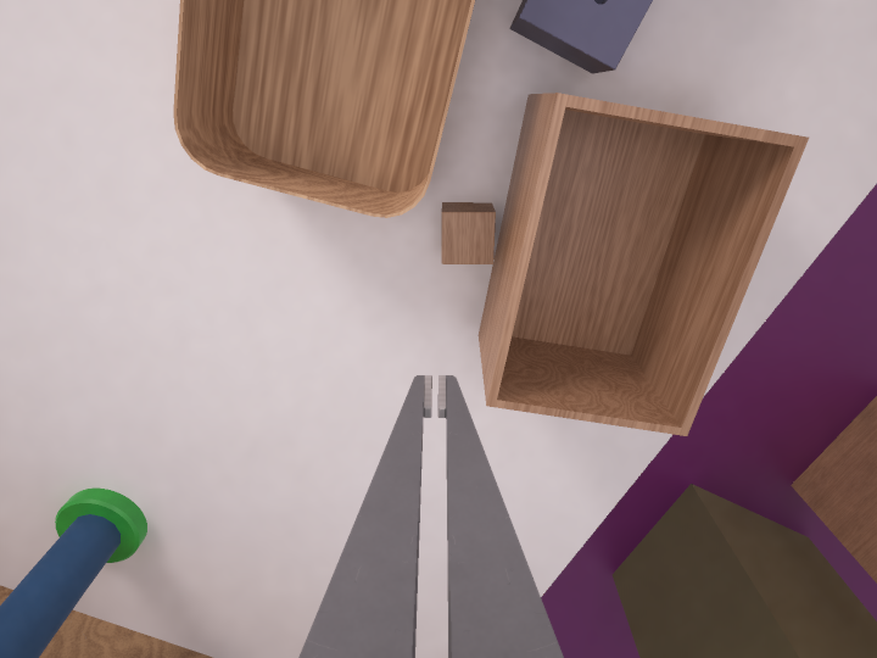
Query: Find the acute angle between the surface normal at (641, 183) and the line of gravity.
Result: approx. 0 deg
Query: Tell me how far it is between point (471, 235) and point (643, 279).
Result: approx. 163mm
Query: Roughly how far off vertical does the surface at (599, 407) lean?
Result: approx. 0 deg
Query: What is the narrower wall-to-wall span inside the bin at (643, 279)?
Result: approx. 136mm
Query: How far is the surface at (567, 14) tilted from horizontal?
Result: approx. 0 deg
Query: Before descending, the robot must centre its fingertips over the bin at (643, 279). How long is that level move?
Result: approx. 126mm
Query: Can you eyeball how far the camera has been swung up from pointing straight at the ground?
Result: approx. 23 deg
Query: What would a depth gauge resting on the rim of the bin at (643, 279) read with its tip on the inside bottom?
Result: approx. 120mm
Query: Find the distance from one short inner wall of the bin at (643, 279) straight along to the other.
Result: approx. 195mm
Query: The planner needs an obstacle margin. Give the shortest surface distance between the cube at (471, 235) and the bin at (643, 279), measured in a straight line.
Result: approx. 5mm
